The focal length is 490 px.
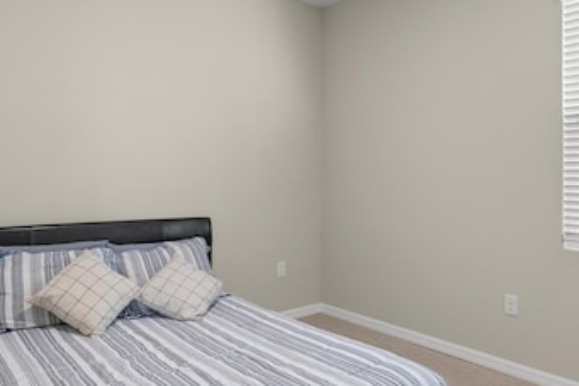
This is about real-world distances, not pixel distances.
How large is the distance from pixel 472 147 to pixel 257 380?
2.16 metres

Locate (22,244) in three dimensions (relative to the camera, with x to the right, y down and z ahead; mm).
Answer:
(-1460, 277, 2800)

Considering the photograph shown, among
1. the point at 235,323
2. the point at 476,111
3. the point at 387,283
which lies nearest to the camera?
the point at 235,323

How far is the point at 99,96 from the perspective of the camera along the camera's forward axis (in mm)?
3121

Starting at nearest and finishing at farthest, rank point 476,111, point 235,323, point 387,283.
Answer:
point 235,323
point 476,111
point 387,283

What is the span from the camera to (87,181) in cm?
310

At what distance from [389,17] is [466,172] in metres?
1.36

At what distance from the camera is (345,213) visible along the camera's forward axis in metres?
4.16

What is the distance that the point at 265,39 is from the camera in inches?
156

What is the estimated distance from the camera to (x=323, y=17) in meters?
4.32

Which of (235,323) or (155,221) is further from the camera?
(155,221)

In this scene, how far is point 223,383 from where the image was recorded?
1811 mm

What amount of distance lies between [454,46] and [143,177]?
228cm

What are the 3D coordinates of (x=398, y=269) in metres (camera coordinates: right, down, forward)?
(0.83, 0.58, 3.74)

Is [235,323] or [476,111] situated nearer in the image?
[235,323]

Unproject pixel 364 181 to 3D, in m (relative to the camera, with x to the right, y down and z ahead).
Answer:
(0.62, -0.10, 3.99)

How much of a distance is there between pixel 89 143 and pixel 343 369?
212cm

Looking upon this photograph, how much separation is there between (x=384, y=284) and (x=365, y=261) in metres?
0.25

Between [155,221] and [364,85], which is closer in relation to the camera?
[155,221]

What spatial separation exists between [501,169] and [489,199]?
0.21 meters

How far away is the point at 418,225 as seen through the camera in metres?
3.59

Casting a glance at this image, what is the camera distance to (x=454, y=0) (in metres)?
3.27

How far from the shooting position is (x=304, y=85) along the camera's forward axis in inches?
167
